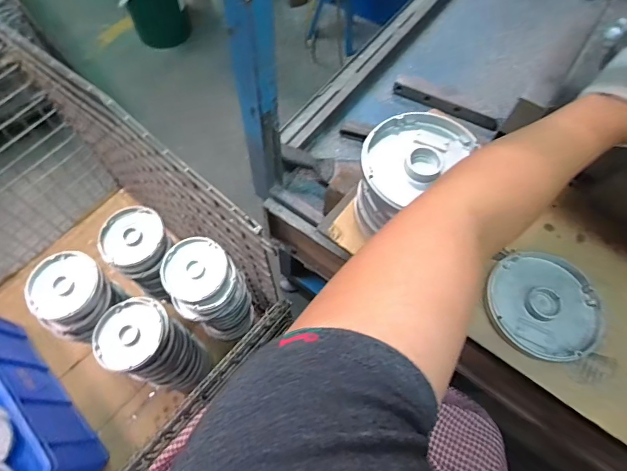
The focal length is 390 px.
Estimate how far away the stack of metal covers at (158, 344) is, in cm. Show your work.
Edge pixels: (108, 309), (191, 390)
Real size ≈ 28.4 cm
Size in the image = √((191 − 108)² + (390 − 309)²) = 116 px
Distance = focal length × real size ÷ size in the image = 390 × 28.4 ÷ 116 = 95.5 cm
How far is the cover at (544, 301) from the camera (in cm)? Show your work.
Edge pixels: (485, 307), (601, 307)
Real size ≈ 15.5 cm
Size in the image = 601 − 485 = 116 px
Distance = focal length × real size ÷ size in the image = 390 × 15.5 ÷ 116 = 52.1 cm
